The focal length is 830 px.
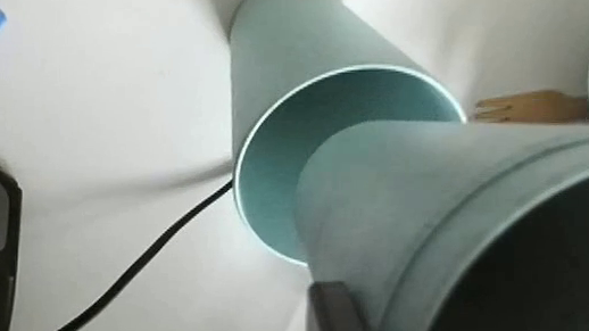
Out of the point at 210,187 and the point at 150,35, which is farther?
the point at 210,187

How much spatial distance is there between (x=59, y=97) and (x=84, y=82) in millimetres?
15

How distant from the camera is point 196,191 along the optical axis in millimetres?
460

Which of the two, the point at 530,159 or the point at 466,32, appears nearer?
the point at 530,159

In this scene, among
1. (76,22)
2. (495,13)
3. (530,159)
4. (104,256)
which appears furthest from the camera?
(104,256)

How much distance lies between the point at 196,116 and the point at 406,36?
11.3 centimetres

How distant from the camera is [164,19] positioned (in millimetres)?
400

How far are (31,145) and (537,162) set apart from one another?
0.329 m

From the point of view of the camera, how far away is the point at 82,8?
0.388 meters

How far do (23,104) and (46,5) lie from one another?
54 millimetres

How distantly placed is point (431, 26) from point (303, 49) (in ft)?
0.546

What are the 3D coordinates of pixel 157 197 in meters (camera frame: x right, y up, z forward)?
(-0.076, -0.018, 0.456)

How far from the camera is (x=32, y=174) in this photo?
0.431 m

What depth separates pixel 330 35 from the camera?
0.961ft

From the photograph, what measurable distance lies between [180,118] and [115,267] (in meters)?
0.106

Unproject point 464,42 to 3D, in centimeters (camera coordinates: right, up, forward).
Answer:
(8.4, 6.1, 44.0)

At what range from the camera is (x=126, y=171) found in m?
0.443

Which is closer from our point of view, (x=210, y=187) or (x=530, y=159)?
(x=530, y=159)

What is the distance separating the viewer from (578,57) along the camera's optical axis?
45.9 centimetres

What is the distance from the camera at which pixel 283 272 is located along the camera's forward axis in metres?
0.504

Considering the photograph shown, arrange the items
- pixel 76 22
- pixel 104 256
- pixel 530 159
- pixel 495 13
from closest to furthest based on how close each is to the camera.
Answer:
pixel 530 159 < pixel 76 22 < pixel 495 13 < pixel 104 256

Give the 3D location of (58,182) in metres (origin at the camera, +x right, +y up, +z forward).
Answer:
(-0.127, -0.009, 0.437)

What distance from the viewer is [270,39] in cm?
31.2
